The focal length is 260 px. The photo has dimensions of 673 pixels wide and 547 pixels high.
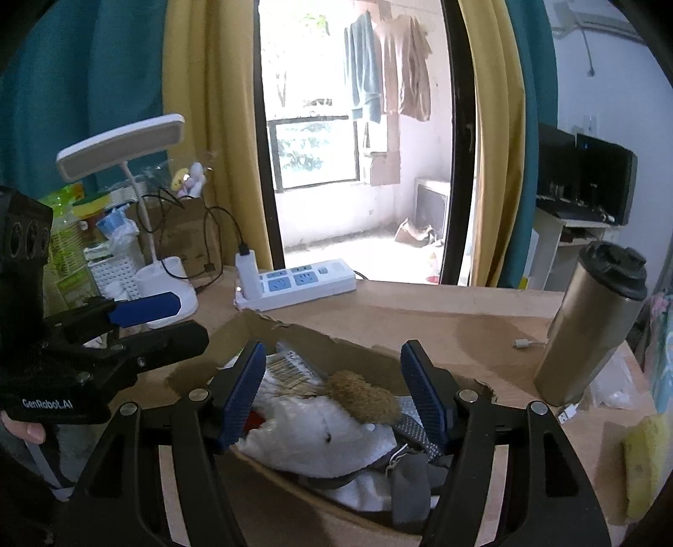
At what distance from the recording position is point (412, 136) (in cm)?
204.0

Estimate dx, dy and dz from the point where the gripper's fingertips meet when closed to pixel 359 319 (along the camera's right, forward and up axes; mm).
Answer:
(35, 224, -25)

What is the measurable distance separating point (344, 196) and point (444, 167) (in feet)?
3.445

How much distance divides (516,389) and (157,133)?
1.555 ft

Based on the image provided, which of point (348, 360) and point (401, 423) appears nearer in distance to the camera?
point (401, 423)

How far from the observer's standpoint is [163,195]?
1.139 feet

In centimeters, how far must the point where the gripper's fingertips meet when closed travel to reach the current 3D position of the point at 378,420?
9.6

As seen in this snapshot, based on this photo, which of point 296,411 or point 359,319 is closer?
point 296,411

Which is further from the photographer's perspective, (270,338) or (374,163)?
(374,163)

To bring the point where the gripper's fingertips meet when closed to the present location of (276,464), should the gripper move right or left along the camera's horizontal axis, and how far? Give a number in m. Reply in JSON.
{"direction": "left", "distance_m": 0.038}

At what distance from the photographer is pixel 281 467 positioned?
0.139 metres

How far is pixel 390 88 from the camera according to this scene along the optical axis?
1277 mm

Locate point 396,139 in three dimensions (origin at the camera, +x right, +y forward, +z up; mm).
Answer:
(574, 2057, 1226)

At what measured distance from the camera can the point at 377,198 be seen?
2356 millimetres

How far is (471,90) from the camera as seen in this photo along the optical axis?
2.440 ft

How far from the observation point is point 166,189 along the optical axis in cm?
37.9

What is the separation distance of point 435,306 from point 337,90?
6.202 ft

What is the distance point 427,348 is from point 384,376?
0.108 meters

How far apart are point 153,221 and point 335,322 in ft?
1.109

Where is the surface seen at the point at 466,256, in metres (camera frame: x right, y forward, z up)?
(0.687, 1.205, 0.097)

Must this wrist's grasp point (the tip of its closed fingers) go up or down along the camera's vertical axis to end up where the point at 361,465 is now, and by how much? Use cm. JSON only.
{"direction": "down", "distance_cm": 10.3}

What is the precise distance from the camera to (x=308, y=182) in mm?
2210

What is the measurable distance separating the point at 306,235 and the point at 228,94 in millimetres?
1952

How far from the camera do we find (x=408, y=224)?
2.373m

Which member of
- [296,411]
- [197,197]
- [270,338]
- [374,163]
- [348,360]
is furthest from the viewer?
[374,163]

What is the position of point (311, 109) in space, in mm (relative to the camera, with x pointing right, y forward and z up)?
(-171, 1797, 1346)

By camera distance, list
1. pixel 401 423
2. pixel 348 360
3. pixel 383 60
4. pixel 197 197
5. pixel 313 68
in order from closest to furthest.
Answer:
pixel 401 423 → pixel 348 360 → pixel 197 197 → pixel 383 60 → pixel 313 68
